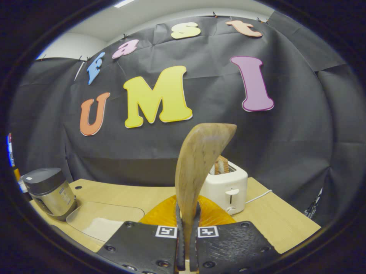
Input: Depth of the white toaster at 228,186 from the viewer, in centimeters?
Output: 27.0 cm
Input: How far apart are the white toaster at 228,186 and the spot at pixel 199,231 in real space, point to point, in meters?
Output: 0.244 m
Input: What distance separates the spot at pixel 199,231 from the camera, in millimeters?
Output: 58 mm
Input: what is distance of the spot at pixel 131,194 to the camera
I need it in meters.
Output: 0.469 m
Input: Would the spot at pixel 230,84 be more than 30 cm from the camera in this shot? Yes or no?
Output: yes
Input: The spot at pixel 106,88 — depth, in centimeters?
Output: 64.4 cm
